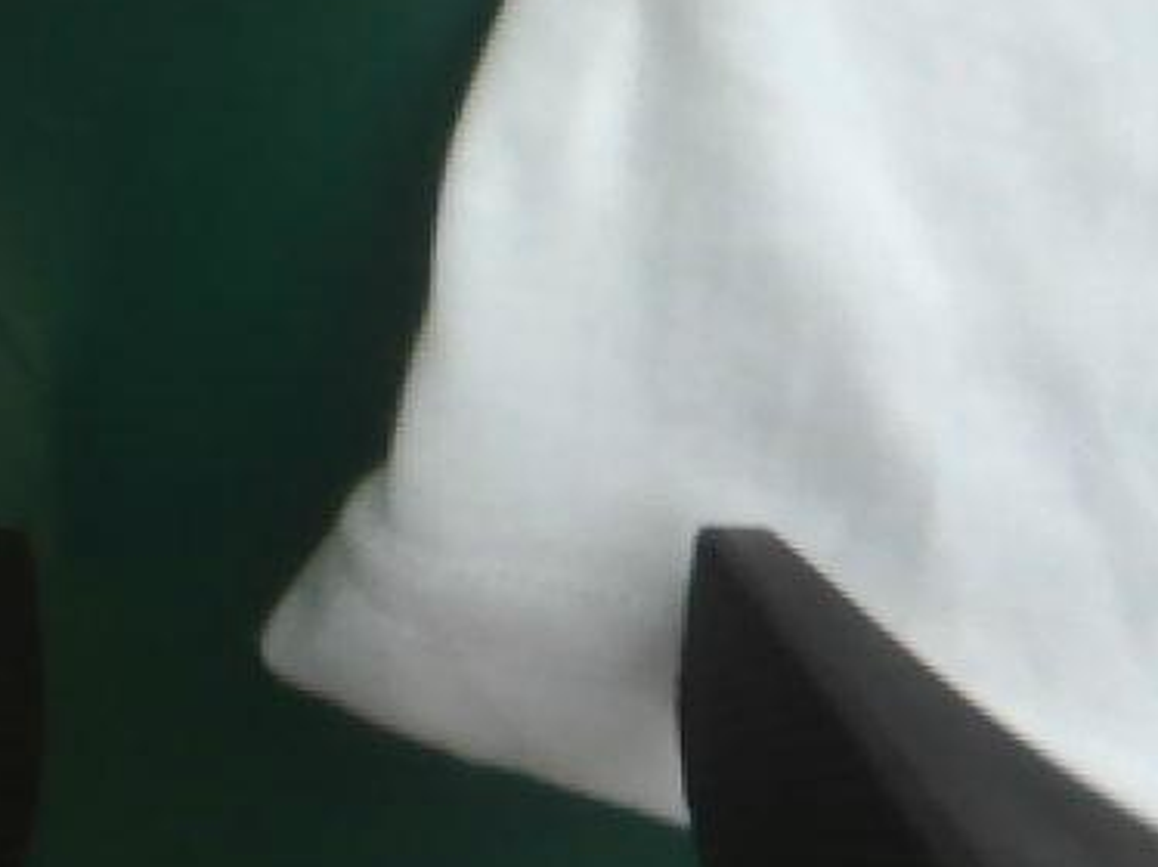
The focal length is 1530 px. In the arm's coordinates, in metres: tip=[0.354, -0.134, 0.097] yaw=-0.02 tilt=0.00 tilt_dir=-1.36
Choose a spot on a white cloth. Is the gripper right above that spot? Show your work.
White cloth: at (905, 199)
Where the gripper would land: (374, 522)
Offset right in the image ~ 0.043 m
Offset up in the image ~ 0.029 m
Image right, in the arm's axes = (cos(yaw), sin(yaw)) = (cos(-0.02), sin(-0.02)) = (1.000, -0.020)
Image up, in the arm's axes = (-sin(yaw), cos(yaw)) = (0.020, 1.000)
Move = offset right * image right + offset up * image up = 0.043 * (1.000, -0.020) + 0.029 * (0.020, 1.000) = (0.044, 0.028) m
New position = tip + move = (0.354, -0.134) + (0.044, 0.028) = (0.398, -0.106) m
Distance to move = sqrt(0.044**2 + 0.028**2) = 0.052 m
Lined up (within 0.02 m)? 0.052 >= 0.02, so no
